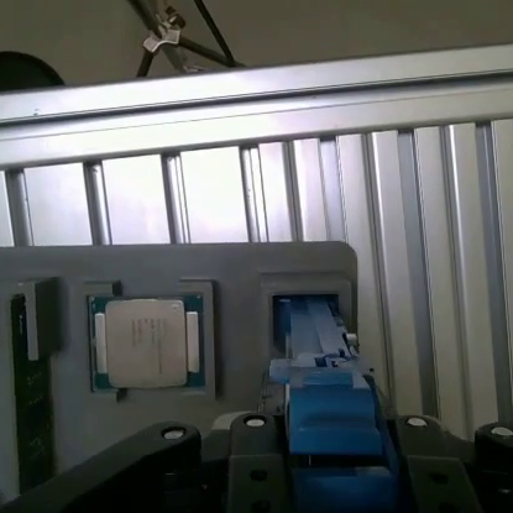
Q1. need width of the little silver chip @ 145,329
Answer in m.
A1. 0.04

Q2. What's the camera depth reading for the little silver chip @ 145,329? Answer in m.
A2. 0.23

